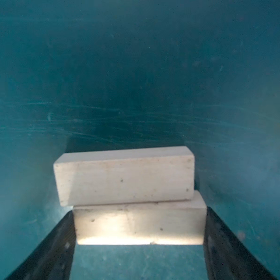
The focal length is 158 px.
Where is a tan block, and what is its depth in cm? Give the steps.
Location: (139, 226)
Opposite edges: (75, 233), (206, 217)
Apparent size = √((206 - 75)² + (233 - 217)²) = 132 px
Physical size ≈ 7.3 cm
Depth = focal length × physical size / apparent size = 158 × 7.3 / 132 = 8.7 cm
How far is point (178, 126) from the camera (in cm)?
9.3
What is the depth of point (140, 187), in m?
0.08
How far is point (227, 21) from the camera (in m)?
0.08
